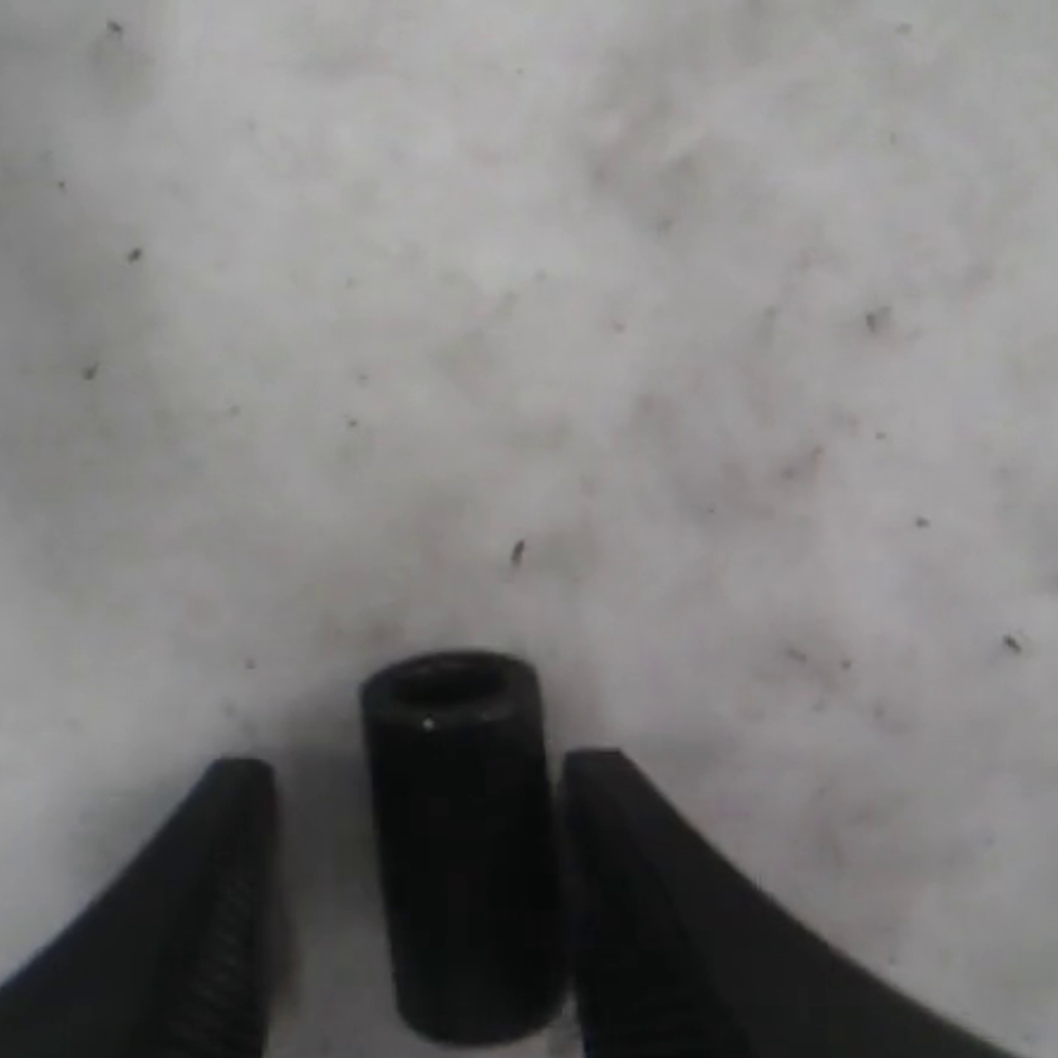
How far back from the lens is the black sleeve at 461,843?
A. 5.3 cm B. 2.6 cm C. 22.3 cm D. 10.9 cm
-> D
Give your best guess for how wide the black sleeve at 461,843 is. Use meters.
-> 0.017 m.
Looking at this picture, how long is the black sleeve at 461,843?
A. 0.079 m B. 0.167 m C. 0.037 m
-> C
